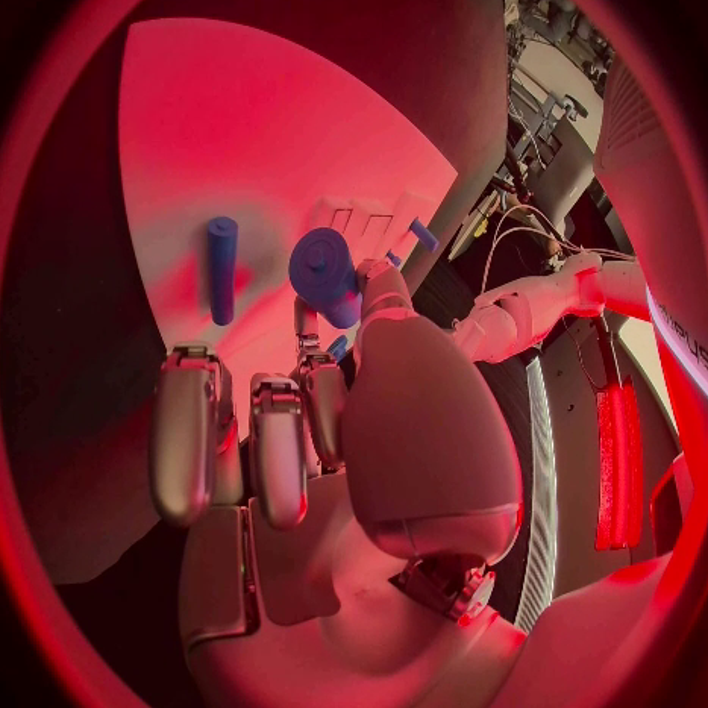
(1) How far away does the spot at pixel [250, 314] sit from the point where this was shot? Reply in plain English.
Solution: It's about 0.142 m away.
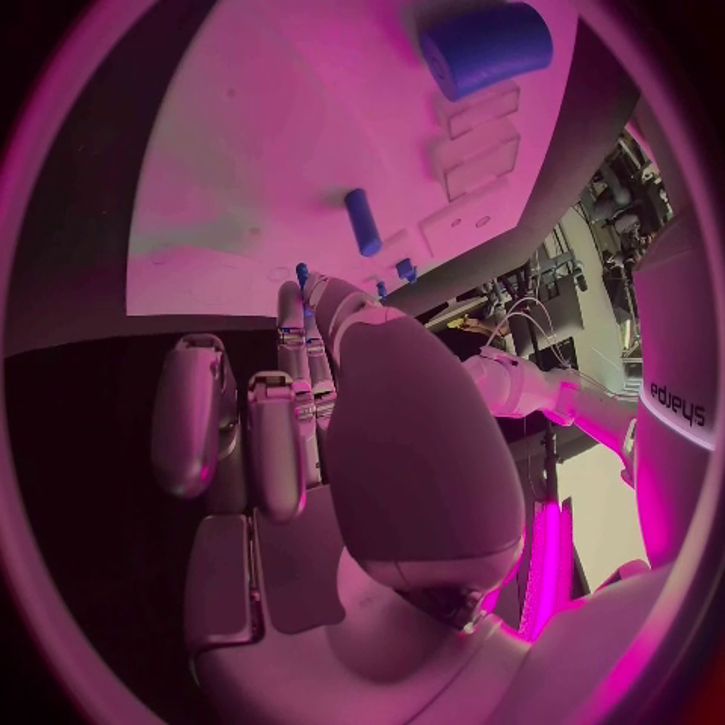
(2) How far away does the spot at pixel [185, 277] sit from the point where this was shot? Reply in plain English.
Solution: It's about 0.135 m away.
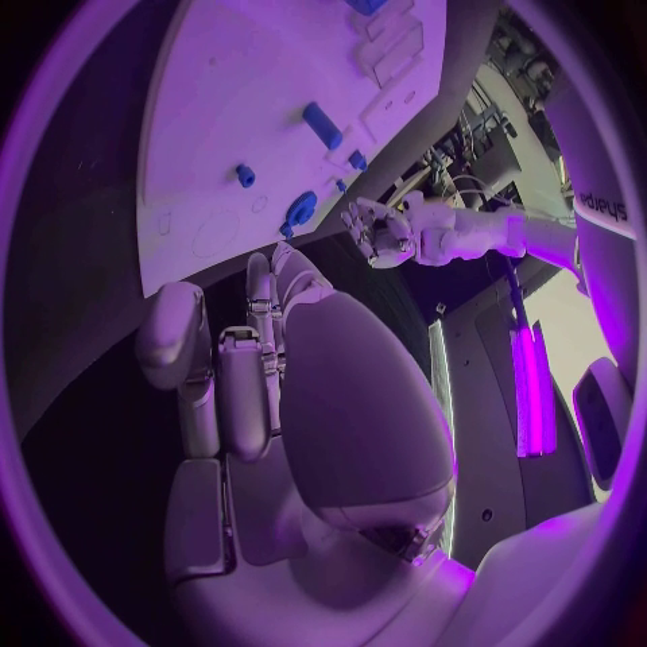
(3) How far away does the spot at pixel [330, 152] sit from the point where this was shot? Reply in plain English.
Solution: It's about 0.210 m away.
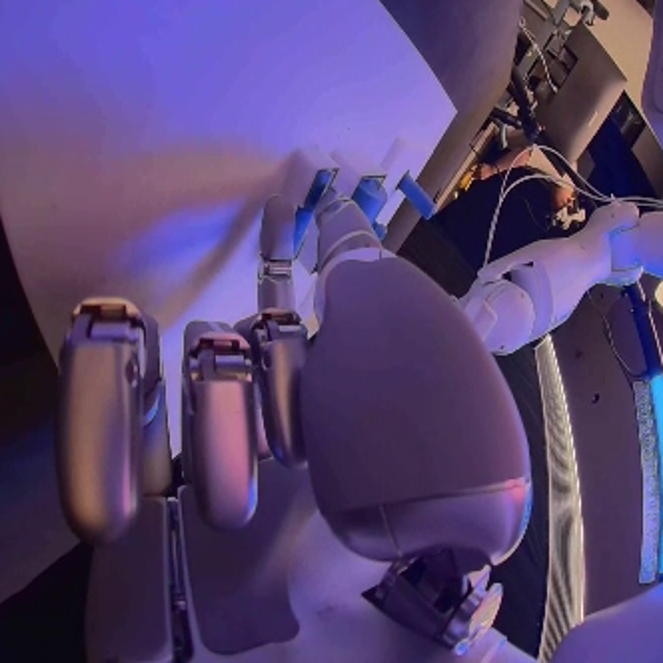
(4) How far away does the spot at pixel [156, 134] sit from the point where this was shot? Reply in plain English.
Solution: It's about 0.055 m away.
